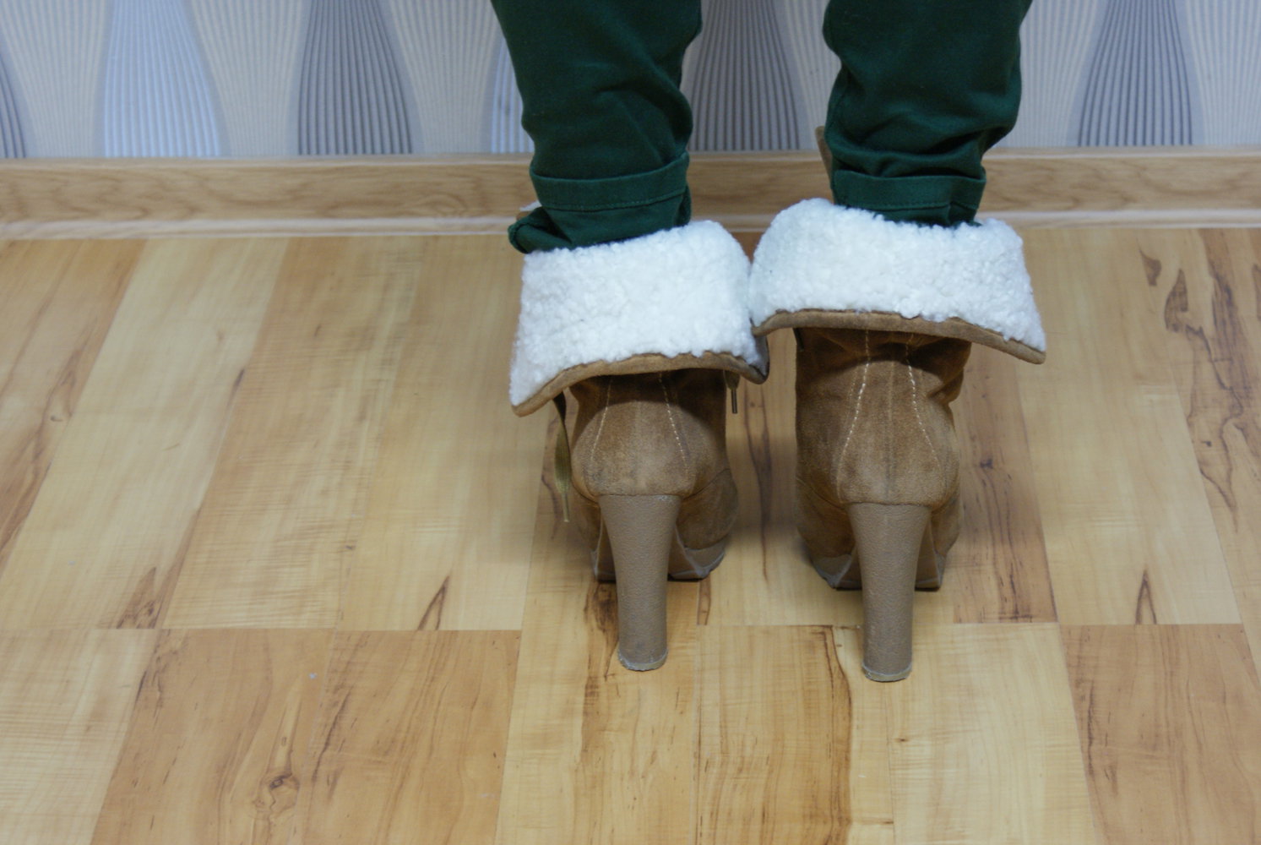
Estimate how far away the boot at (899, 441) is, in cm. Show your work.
Edge pixels: (795, 203), (902, 679)
Physical size ~ 25.6 cm
Size in pixels = sqrt((902 - 795)**2 + (679 - 203)**2) = 488 px
Focal length ~ 3150 px
Depth = focal length * physical size / size in pixels = 3150 * 25.6 / 488 = 165.2 cm
